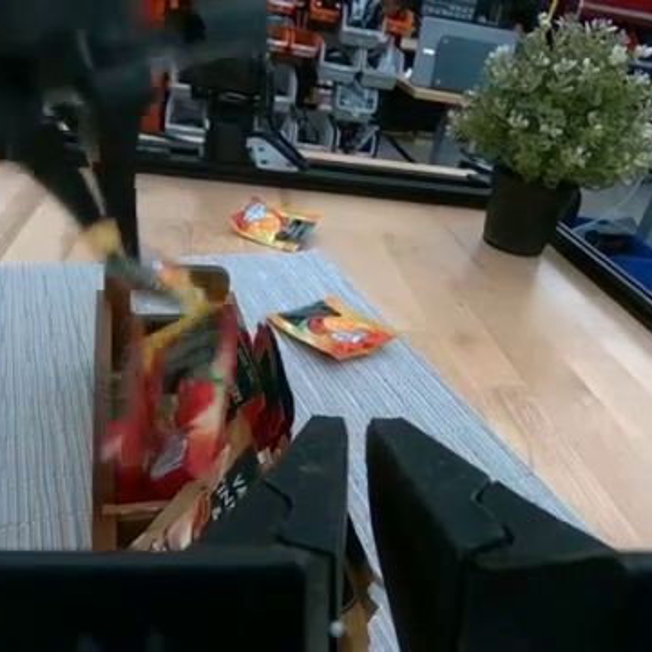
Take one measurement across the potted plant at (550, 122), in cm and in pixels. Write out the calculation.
True span ≈ 15.5 cm
Edges: (498, 51), (599, 188)
Span in pixels = sqrt((599 - 498)^2 + (188 - 51)^2) = 170 px
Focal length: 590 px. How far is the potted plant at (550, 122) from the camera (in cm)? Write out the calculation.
Distance = focal length * true span / span in pixels = 590 * 15.5 / 170 = 53.8 cm
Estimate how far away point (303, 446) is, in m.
0.087
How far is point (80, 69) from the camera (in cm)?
22.5
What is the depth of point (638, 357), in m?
0.462
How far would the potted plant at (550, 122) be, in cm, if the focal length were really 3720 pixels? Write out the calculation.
Distance = focal length * true span / span in pixels = 3720 * 15.5 / 170 = 339.2 cm
